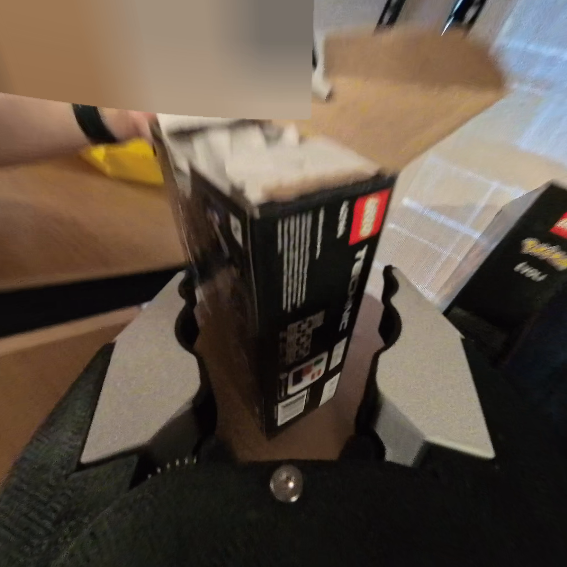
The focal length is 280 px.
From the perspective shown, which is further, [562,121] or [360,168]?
[562,121]

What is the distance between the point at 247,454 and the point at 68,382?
0.434 ft

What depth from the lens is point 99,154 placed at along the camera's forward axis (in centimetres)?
57.2

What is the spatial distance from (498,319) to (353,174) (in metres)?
0.274

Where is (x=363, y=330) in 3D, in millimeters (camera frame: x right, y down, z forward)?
(131, 77, 448)

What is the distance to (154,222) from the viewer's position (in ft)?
1.604

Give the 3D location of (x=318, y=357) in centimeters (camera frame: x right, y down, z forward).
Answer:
(2.0, 4.2, 15.4)

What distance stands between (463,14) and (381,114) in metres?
0.522

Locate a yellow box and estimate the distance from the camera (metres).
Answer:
[122, 161], 0.594 metres

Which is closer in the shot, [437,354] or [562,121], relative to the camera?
[437,354]

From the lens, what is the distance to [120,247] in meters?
0.372

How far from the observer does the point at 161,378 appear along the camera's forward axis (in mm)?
75

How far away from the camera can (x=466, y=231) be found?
52.2 centimetres

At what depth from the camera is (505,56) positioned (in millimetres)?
448

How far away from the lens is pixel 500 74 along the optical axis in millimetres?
128

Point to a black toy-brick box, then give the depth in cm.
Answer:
(301, 298), 11.6 cm

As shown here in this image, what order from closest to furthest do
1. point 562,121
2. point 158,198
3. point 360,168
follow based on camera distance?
1. point 360,168
2. point 562,121
3. point 158,198

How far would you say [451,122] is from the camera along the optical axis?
0.435 ft

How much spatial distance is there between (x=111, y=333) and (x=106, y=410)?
8.04 inches
